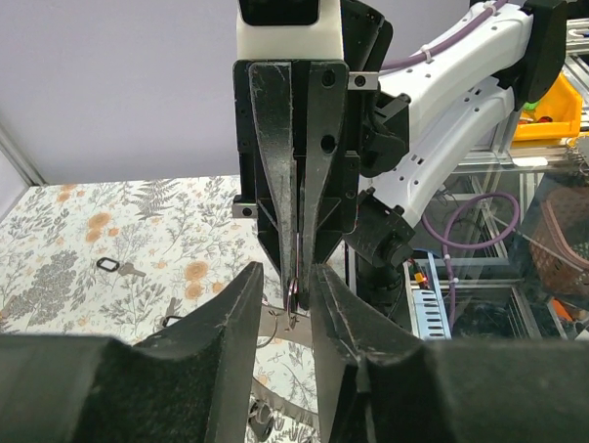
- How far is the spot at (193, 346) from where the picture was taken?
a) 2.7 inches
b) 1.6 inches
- a
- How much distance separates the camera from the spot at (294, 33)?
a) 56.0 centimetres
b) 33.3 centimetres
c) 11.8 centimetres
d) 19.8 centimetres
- d
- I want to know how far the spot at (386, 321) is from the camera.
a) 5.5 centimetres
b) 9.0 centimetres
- b
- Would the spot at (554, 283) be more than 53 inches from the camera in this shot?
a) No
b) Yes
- a
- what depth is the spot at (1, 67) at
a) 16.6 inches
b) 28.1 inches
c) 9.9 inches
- b
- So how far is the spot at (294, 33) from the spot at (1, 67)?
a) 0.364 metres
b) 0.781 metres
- b
